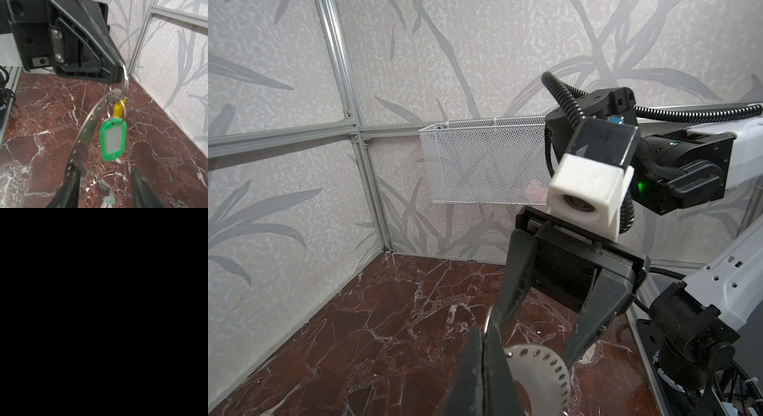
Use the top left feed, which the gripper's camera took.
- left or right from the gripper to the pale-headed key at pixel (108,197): right
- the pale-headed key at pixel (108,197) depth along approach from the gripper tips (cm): 11.1
